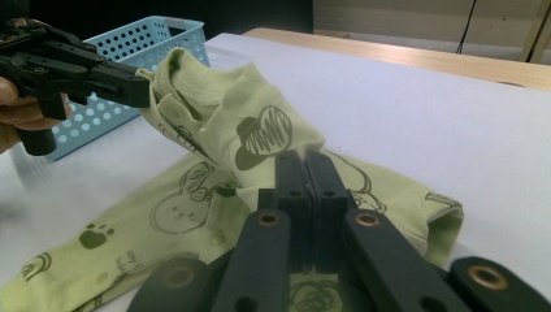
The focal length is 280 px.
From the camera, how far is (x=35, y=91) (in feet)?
0.619

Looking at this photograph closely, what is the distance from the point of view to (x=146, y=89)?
0.205 metres

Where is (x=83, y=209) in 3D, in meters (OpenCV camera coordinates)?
(-0.200, 0.057, 0.294)

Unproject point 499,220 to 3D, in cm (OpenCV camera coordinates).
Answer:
(16.1, 4.7, 20.0)

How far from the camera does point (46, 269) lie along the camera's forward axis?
231 millimetres

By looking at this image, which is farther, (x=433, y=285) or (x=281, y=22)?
(x=281, y=22)

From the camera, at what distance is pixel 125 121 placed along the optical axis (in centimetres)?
41.0

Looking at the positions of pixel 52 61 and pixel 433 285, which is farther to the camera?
pixel 52 61

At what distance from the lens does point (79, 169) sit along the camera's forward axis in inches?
13.75

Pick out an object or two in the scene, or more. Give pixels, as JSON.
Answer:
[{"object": "green cloth", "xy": [215, 111]}]

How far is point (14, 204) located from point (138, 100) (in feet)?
0.818

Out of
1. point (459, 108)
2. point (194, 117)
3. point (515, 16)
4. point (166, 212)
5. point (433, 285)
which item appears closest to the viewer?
point (433, 285)

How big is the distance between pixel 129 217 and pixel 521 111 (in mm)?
395

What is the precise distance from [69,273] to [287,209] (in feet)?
0.791

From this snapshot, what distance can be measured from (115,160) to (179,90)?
0.219 m

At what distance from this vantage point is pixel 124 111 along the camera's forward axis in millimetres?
403

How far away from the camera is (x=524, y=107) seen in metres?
0.280

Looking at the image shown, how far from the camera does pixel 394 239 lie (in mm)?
61
